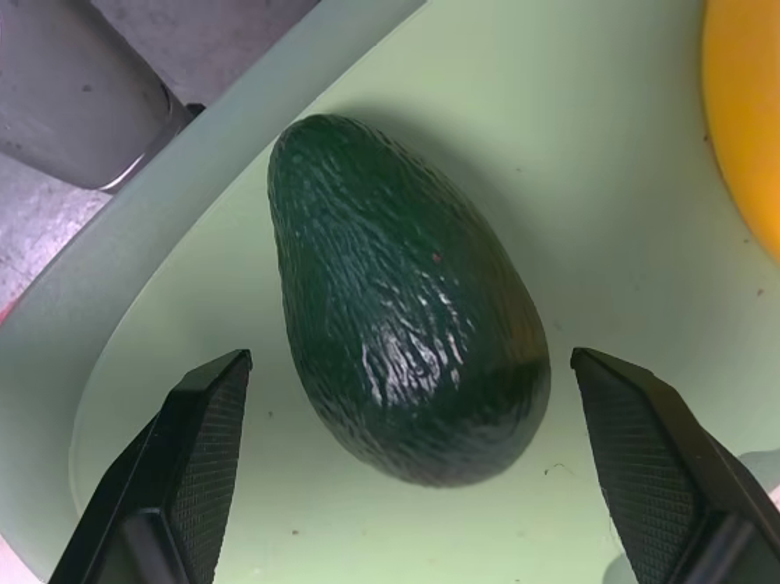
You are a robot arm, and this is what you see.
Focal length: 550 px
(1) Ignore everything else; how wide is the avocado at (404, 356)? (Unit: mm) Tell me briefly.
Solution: The physical width of the avocado at (404, 356) comes out to 56 millimeters.
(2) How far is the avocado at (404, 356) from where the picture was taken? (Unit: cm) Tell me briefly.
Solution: The range from the camera to the avocado at (404, 356) is 11.8 centimeters.
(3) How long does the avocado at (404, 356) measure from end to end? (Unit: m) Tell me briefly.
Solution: From one end to the other, the avocado at (404, 356) is roughly 0.099 meters.
